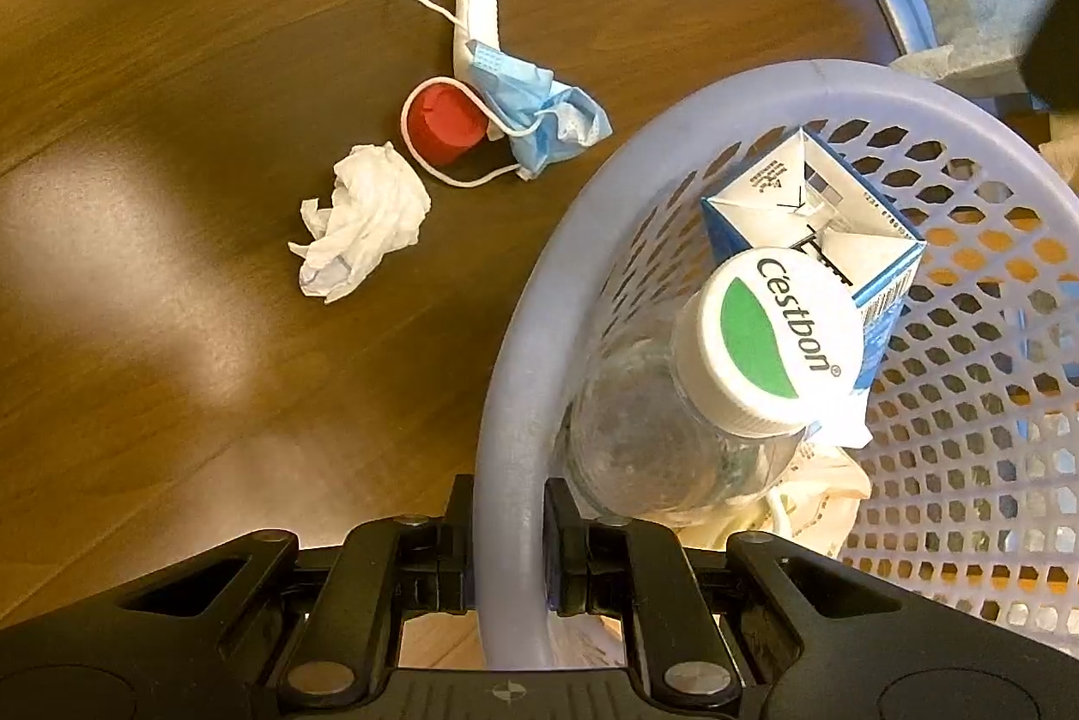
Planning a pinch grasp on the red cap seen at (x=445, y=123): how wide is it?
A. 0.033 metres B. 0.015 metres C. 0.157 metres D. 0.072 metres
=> A.
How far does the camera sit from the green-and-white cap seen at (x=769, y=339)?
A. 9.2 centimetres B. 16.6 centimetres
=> A.
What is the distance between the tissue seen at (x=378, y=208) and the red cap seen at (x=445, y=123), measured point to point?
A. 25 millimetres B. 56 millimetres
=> B.
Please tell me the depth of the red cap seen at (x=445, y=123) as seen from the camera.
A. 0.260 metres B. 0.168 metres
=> A.
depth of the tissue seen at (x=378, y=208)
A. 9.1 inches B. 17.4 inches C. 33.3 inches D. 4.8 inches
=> A.
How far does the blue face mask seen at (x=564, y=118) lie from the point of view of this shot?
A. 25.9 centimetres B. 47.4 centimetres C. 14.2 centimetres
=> A.
